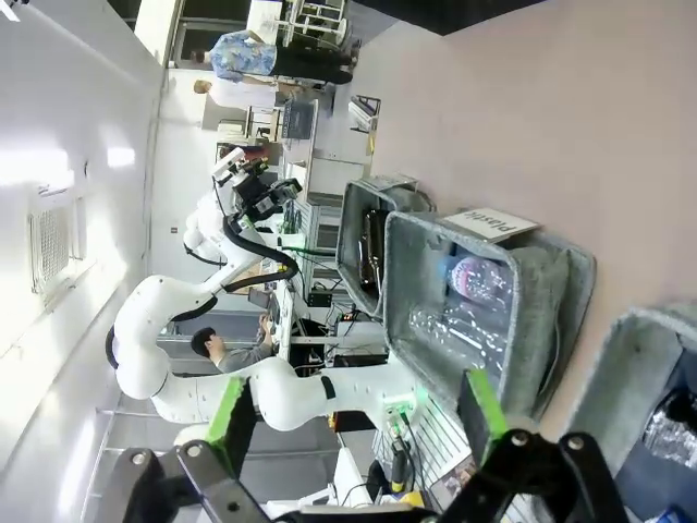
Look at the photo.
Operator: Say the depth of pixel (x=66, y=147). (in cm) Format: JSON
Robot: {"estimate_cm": 249.2}
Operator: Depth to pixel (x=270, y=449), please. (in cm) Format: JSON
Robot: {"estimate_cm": 392.3}
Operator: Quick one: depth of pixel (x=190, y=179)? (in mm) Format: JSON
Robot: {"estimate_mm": 5495}
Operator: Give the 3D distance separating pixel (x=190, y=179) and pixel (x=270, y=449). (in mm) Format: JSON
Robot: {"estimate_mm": 3977}
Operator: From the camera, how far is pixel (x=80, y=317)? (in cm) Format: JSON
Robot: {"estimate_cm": 287.9}
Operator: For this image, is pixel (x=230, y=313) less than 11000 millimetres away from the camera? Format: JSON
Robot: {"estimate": true}
